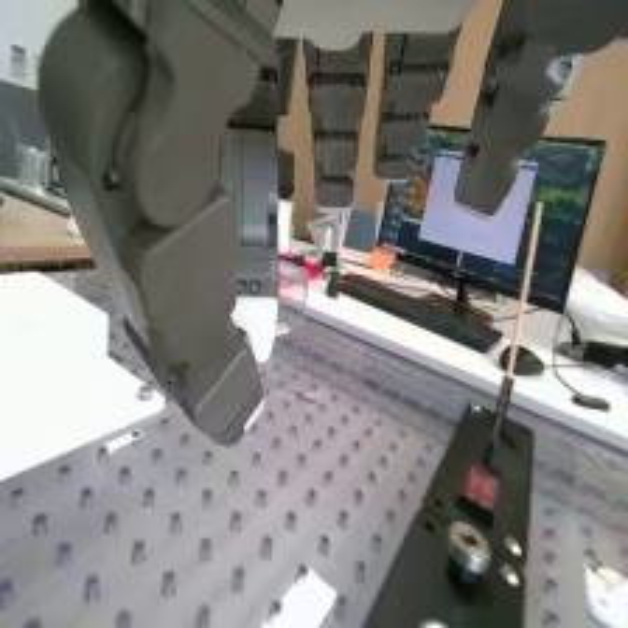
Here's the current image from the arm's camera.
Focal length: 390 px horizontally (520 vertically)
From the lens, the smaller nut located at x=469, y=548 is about 22.9cm away.
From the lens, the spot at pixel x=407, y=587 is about 21.3cm away.
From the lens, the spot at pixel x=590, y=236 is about 235.5cm away.
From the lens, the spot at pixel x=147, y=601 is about 18.7cm away.
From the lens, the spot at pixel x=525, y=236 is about 100.1cm away.
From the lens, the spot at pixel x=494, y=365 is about 80.7cm away.
